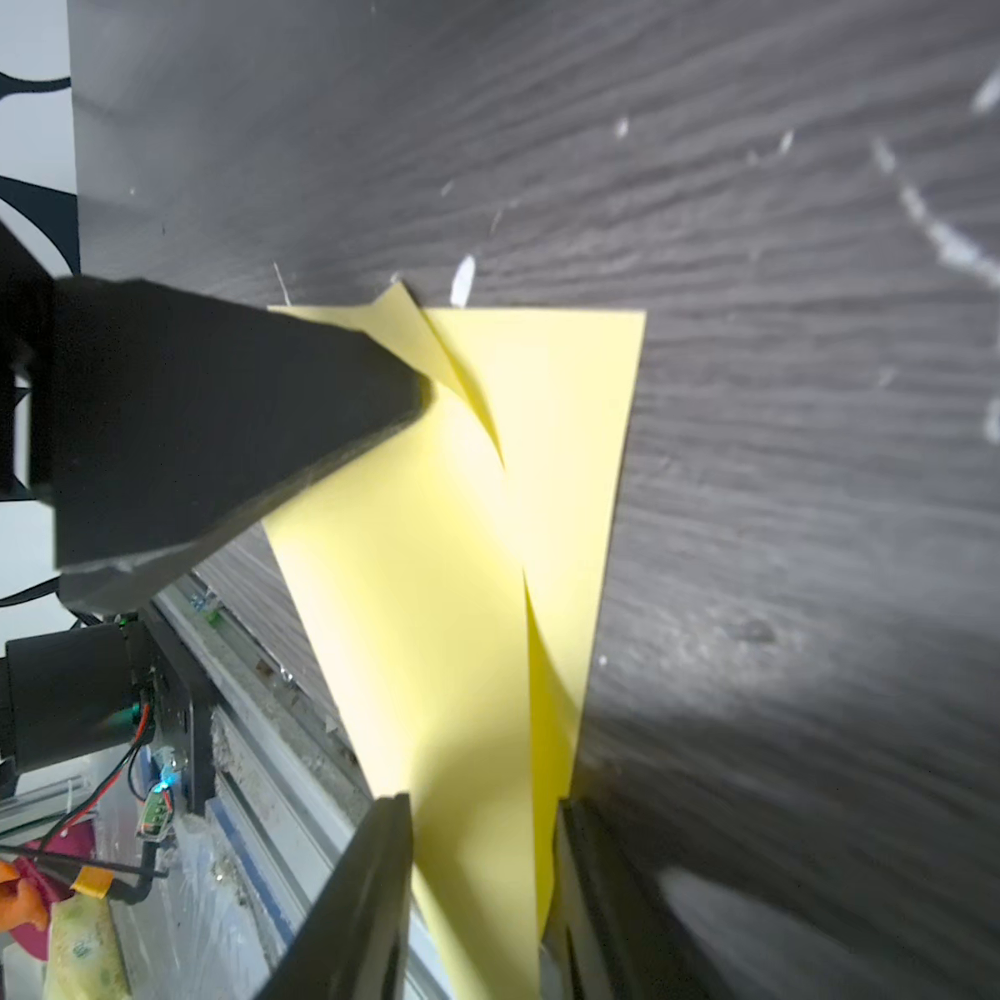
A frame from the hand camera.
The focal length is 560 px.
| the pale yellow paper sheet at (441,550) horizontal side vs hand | left |
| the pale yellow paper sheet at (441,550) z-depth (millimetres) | 113 |
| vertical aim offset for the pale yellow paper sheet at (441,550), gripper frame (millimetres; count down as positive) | -30 |
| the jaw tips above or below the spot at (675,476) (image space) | below |
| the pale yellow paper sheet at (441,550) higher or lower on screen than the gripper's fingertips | higher |
